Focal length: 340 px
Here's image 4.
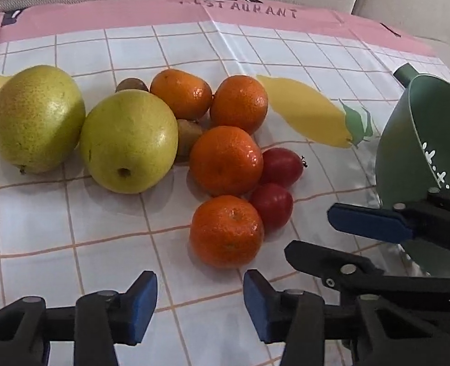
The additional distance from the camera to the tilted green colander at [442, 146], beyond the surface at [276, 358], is 14.2 cm.
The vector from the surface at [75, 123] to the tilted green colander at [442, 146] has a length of 37.0 cm.
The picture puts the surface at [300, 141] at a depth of 28.6 cm.
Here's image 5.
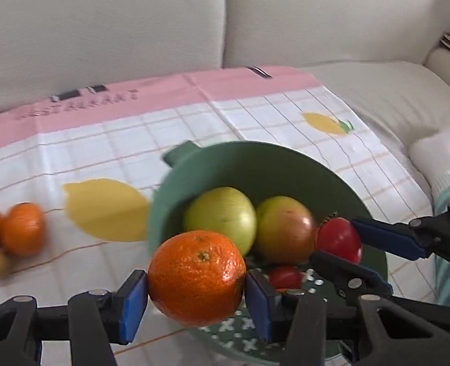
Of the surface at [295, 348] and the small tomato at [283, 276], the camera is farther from the small tomato at [283, 276].
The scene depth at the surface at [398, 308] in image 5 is 8.8 cm.
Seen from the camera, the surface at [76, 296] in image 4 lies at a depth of 18.0 cm.
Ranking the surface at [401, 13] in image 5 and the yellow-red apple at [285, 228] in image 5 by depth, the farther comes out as the surface at [401, 13] in image 5.
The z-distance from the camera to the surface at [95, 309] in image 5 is 8.9 cm.
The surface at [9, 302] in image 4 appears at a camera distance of 16.4 cm.
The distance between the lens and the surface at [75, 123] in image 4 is 20.0 cm.
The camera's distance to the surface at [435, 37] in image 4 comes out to 65.3 cm.
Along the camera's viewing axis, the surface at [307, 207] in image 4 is 25.5 cm out.
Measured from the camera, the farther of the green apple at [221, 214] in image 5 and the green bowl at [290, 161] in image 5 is the green bowl.
